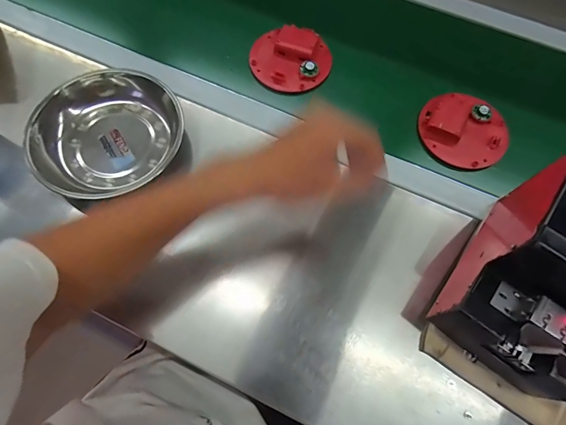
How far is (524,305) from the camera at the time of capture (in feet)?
1.024

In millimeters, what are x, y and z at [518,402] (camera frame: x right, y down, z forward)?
(237, 191, 353)

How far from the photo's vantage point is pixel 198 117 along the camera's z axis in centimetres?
52.8

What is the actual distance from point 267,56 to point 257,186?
1.012ft

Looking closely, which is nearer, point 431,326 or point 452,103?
point 431,326

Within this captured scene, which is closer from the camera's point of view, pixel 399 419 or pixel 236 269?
pixel 399 419

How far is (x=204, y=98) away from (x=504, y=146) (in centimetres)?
73.5

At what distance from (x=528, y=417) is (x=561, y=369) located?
0.282 feet

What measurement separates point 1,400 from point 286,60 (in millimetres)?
499

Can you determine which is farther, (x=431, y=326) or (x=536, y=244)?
(x=431, y=326)

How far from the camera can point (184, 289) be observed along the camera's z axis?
0.475 m

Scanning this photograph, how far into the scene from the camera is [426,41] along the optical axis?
24.13 inches

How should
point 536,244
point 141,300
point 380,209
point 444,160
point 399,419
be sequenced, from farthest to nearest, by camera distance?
1. point 380,209
2. point 444,160
3. point 141,300
4. point 399,419
5. point 536,244

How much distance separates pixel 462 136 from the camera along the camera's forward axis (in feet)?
1.613

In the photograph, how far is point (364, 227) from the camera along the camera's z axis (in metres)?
0.606

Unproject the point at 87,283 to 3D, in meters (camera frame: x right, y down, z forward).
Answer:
(-0.162, 0.059, 0.291)

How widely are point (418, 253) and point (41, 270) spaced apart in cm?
52.3

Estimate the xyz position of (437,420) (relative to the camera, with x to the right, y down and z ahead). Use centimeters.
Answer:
(15.9, 21.5, 36.3)

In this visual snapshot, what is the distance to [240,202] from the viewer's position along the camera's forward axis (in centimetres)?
31.5

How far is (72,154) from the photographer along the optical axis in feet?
1.547

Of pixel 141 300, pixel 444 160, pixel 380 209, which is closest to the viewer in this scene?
pixel 141 300

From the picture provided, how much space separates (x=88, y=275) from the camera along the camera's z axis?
0.941 feet

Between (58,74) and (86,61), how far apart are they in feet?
0.154
